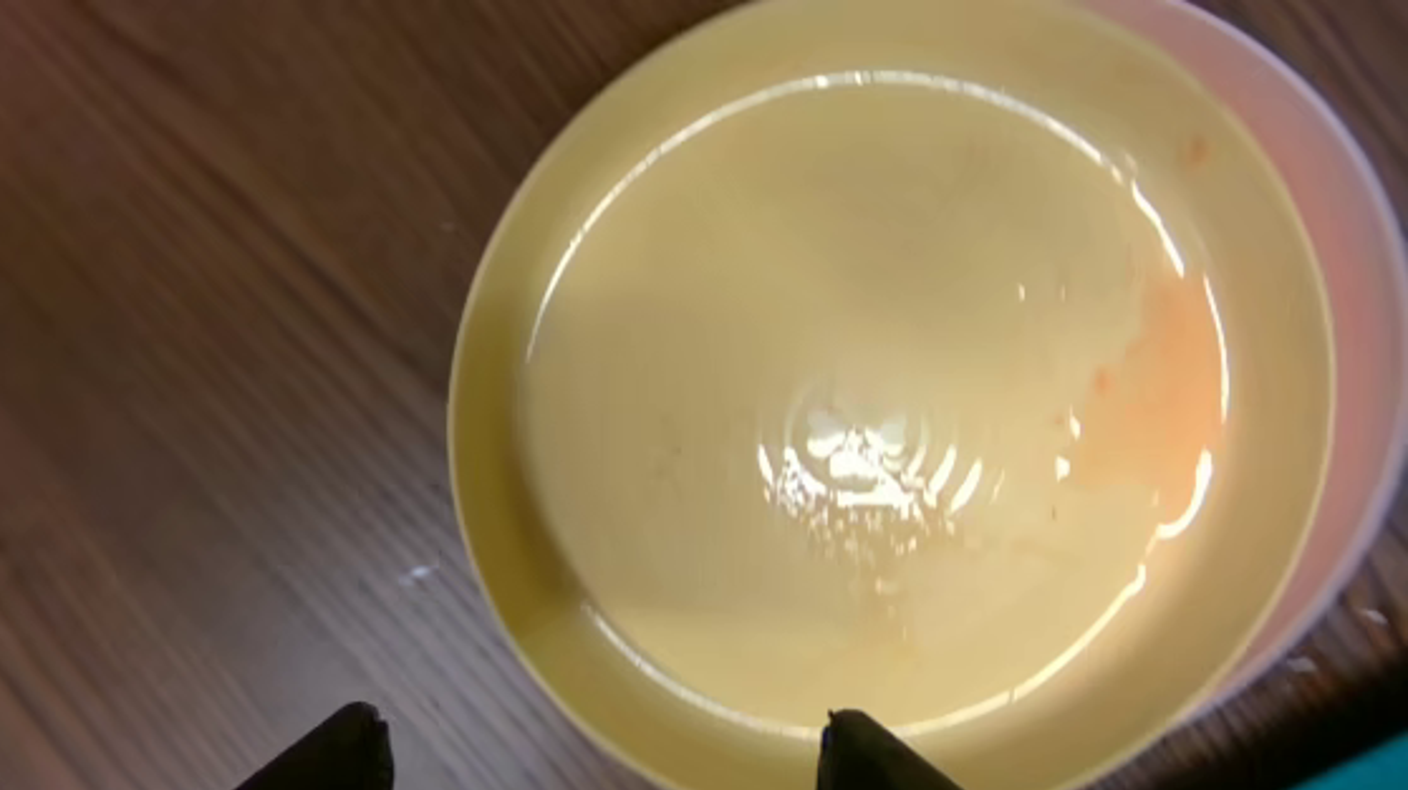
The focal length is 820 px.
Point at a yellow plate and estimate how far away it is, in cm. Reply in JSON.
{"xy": [889, 395], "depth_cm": 20.6}
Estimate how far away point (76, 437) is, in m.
0.253
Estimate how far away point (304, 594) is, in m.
0.250
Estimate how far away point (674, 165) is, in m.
0.199
